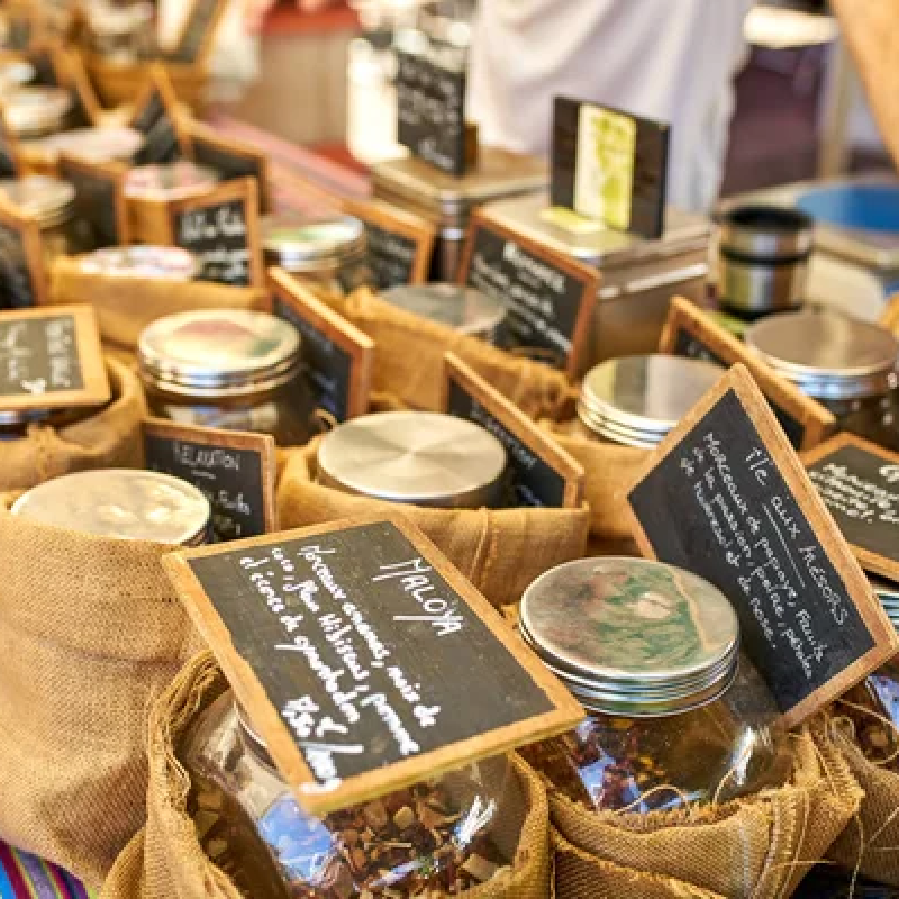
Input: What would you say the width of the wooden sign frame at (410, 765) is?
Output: about 17.7 cm
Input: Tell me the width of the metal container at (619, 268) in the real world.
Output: about 15.6 cm
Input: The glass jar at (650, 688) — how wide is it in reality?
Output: about 13.6 cm
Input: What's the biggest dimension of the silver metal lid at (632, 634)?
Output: about 10.5 cm
